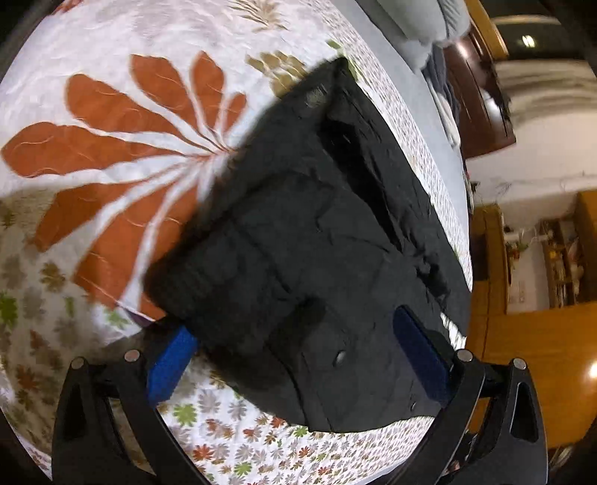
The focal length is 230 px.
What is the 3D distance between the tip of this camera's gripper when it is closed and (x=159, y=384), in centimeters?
8.9

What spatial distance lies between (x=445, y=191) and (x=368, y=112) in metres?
0.491

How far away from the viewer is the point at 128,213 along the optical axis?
0.074 metres

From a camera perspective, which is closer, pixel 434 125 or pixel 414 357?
pixel 414 357

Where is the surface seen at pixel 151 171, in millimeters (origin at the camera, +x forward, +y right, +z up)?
(79, -63, 32)

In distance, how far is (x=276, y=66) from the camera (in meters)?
0.139

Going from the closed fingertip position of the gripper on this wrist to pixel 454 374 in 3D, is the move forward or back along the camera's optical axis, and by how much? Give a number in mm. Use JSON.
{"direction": "back", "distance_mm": 71}

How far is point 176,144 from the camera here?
85 mm

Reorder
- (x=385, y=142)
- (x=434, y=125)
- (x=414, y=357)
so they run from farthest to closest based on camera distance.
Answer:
(x=434, y=125) > (x=385, y=142) > (x=414, y=357)

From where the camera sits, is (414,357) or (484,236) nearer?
(414,357)

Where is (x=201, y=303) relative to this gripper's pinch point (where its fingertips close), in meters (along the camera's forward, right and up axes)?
(-0.041, -0.042, 0.010)

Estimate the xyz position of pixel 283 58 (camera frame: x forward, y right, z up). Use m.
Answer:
(0.147, -0.014, 0.160)

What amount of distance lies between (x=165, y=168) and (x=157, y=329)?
7.3 centimetres

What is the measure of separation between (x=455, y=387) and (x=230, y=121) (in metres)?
0.156

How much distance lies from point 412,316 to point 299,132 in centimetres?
13.1

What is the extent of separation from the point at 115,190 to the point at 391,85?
52.7cm

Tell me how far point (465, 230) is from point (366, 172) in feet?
2.659

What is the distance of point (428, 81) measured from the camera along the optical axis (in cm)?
81.7

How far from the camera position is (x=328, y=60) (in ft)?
0.668

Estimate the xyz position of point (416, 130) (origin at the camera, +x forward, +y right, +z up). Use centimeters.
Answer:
(43.8, 27.1, 26.9)

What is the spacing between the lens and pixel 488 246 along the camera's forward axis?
5.484ft

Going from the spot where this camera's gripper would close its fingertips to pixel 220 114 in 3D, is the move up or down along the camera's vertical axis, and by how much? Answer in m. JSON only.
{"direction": "up", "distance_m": 0.105}

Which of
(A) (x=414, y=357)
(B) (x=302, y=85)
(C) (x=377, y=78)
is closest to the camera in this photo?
(A) (x=414, y=357)

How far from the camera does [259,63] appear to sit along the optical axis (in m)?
0.127

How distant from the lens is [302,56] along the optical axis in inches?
6.56

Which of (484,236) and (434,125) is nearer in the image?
(434,125)

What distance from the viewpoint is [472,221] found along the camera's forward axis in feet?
6.317
